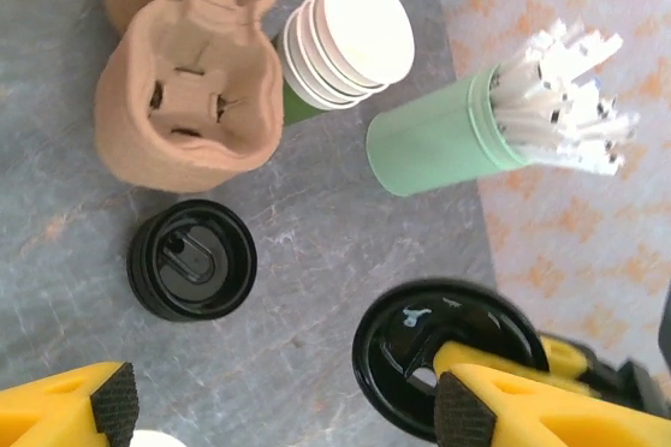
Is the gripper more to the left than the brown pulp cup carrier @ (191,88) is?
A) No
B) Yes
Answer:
A) No
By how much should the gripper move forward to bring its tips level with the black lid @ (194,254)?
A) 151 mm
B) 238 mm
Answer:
B) 238 mm
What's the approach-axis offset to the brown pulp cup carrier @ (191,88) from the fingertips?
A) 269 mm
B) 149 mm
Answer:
A) 269 mm
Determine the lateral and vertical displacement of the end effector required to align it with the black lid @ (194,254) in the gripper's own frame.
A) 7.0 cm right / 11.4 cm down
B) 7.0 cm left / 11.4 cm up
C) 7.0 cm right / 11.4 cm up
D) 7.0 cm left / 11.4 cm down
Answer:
D) 7.0 cm left / 11.4 cm down
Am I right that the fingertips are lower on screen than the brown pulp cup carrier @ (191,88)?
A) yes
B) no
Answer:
A) yes
